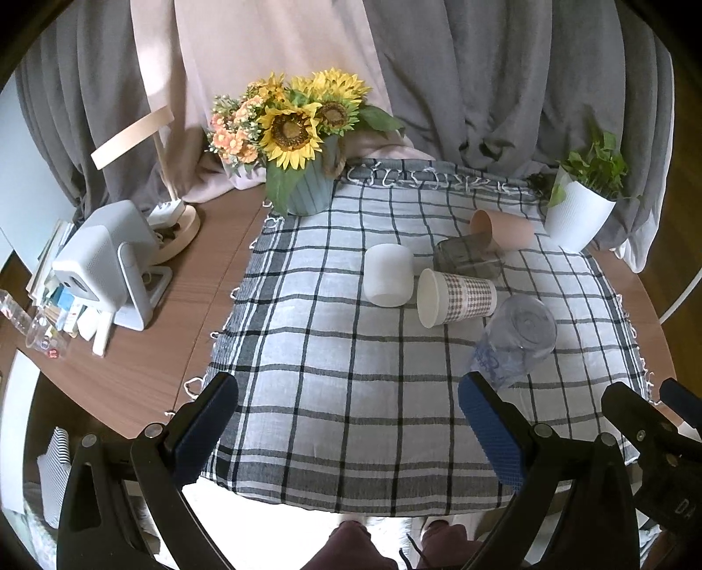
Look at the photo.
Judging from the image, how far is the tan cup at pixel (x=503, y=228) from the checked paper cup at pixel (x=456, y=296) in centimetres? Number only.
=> 17.6
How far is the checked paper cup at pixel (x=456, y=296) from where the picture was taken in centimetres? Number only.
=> 29.6
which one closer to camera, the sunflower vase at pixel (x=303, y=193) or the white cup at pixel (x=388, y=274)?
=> white cup
